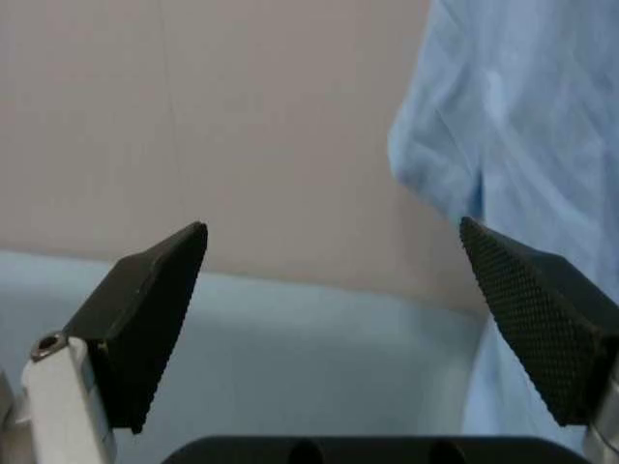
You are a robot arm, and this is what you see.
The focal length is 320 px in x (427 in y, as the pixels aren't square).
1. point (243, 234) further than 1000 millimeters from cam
no
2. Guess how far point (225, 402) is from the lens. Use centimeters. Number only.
67.6
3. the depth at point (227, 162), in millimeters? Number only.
623
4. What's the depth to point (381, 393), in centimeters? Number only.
58.8
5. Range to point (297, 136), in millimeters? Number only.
584
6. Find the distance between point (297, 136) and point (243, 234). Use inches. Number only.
7.5
